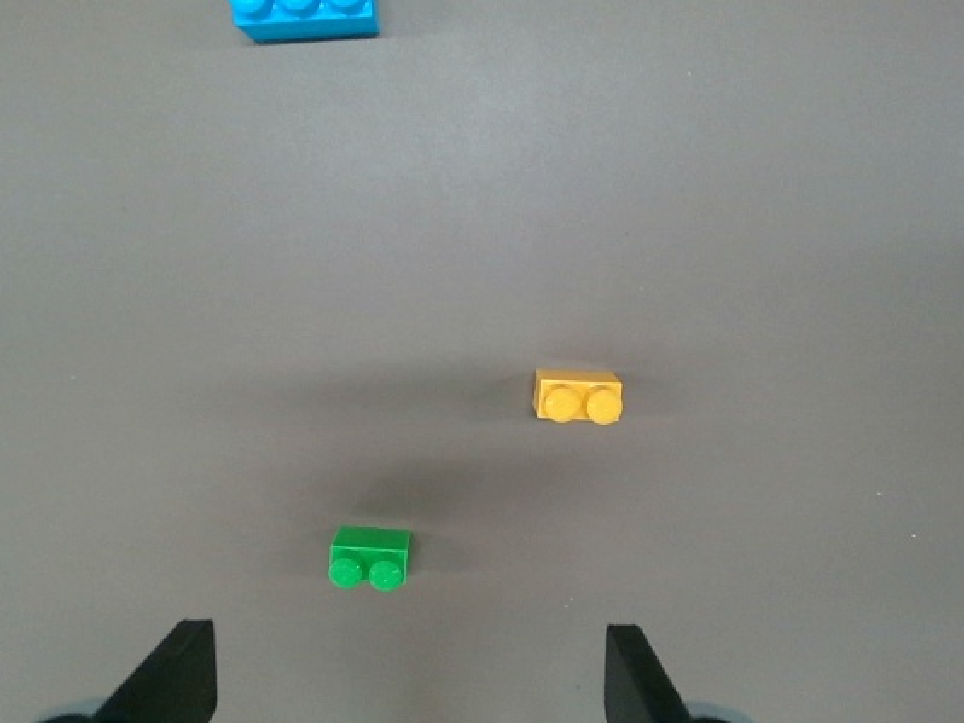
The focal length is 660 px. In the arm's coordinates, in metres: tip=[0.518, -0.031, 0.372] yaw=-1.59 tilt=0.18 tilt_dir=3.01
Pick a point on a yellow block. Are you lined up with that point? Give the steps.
Yellow block: pixel (565, 396)
Where the gripper would land: (451, 342)
Gap right in the image ≈ 0.085 m
Gap up in the image ≈ -0.034 m
Image right, in the arm's axes = (cos(yaw), sin(yaw)) = (cos(-1.59), sin(-1.59)) = (-0.019, -1.000)
Image up, in the arm's axes = (-sin(yaw), cos(yaw)) = (1.000, -0.019)
Move = gap right · image right + gap up · image up = 0.085 · (-0.019, -1.000) + (-0.034) · (1.000, -0.019) = (-0.036, -0.084) m
Target = tip + move = (0.518, -0.031) + (-0.036, -0.084) = (0.482, -0.115) m
Distance to move = √((-0.036)² + (-0.084)²) = 0.091 m
Lined up (within 0.02 m)? 0.091 ≥ 0.02, so no
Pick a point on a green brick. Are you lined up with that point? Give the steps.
Green brick: pixel (365, 555)
Where the gripper would land: (451, 342)
Gap right in the image ≈ -0.072 m
Gap up in the image ≈ -0.164 m
Image right, in the arm's axes = (cos(yaw), sin(yaw)) = (cos(-1.59), sin(-1.59)) = (-0.019, -1.000)
Image up, in the arm's axes = (-sin(yaw), cos(yaw)) = (1.000, -0.019)
Move = gap right · image right + gap up · image up = -0.072 · (-0.019, -1.000) + (-0.164) · (1.000, -0.019) = (-0.163, 0.075) m
Target = tip + move = (0.518, -0.031) + (-0.163, 0.075) = (0.355, 0.044) m
Distance to move = √((-0.163)² + 0.075²) = 0.179 m
Lined up (within 0.02 m)? 0.179 ≥ 0.02, so no
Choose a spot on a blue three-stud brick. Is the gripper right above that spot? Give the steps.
Blue three-stud brick: pixel (282, 5)
Where the gripper would land: (451, 342)
Gap right in the image ≈ -0.106 m
Gap up in the image ≈ 0.236 m
Image right, in the arm's axes = (cos(yaw), sin(yaw)) = (cos(-1.59), sin(-1.59)) = (-0.019, -1.000)
Image up, in the arm's axes = (-sin(yaw), cos(yaw)) = (1.000, -0.019)
Move = gap right · image right + gap up · image up = -0.106 · (-0.019, -1.000) + 0.236 · (1.000, -0.019) = (0.238, 0.102) m
Target = tip + move = (0.518, -0.031) + (0.238, 0.102) = (0.756, 0.071) m
Distance to move = √(0.238² + 0.102²) = 0.259 m
Lined up (within 0.02 m)? 0.259 ≥ 0.02, so no
